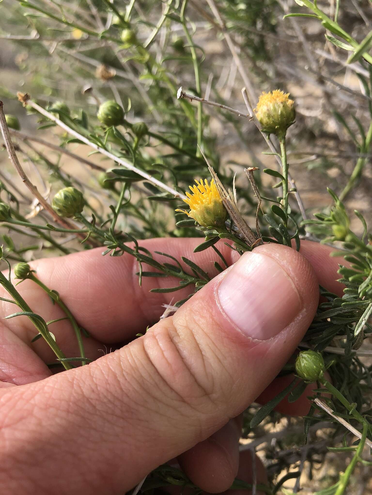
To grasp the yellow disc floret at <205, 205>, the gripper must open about 1 centimetre.
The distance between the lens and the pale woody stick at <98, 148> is 14 centimetres.
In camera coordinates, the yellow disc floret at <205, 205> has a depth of 12 centimetres.
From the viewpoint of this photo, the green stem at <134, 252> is 14 centimetres away.
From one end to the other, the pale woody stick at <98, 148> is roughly 5 centimetres.
